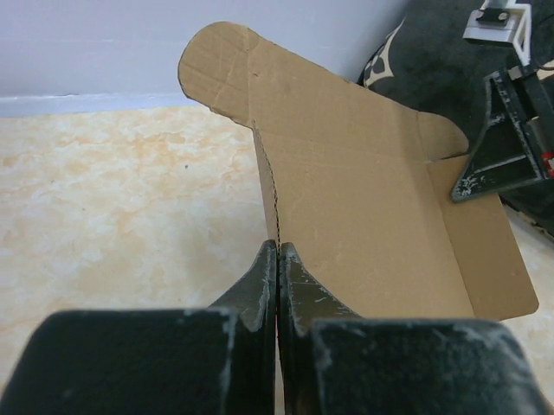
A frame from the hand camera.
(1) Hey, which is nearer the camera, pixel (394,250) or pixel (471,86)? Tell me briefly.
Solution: Of pixel (394,250) and pixel (471,86), the lower depth value goes to pixel (394,250).
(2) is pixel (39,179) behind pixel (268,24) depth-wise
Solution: No
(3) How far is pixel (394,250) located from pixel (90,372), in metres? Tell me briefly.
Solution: In the real scene, pixel (394,250) and pixel (90,372) are separated by 0.257 m, point to point.
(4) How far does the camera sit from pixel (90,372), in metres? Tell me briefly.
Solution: Relative to the camera, pixel (90,372) sits at a depth of 0.031 m.
